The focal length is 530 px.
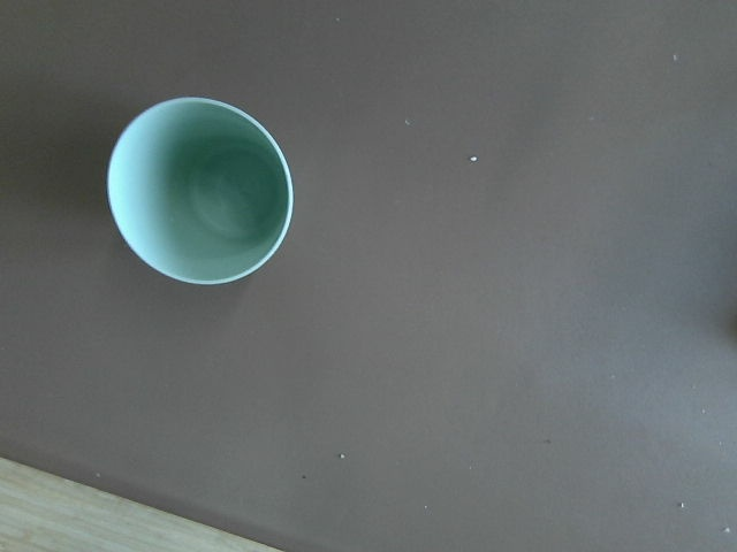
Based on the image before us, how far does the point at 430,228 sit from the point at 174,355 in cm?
17.2

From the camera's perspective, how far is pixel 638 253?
1.057 feet

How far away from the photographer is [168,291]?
316 mm

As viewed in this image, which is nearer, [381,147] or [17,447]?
[381,147]

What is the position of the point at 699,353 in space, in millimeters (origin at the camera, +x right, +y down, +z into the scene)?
(208, 50, 335)

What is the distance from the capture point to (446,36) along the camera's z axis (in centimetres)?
29.7

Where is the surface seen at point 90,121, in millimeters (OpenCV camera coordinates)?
(-156, -86, 298)

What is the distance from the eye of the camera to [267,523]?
344 mm

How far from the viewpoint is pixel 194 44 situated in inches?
11.53

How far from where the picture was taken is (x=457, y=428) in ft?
1.108

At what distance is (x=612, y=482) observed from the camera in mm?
348

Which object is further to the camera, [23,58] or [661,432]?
[661,432]

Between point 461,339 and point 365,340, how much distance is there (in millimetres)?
59

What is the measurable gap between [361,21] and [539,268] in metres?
0.176

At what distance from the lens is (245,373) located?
0.326m

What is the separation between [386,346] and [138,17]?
9.15 inches

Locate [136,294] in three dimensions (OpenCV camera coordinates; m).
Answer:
(-0.138, 0.012, 0.316)

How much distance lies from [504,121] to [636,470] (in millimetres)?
241

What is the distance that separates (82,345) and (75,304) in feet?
0.084

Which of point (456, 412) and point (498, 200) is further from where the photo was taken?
point (456, 412)

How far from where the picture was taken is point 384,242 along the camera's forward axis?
315 mm
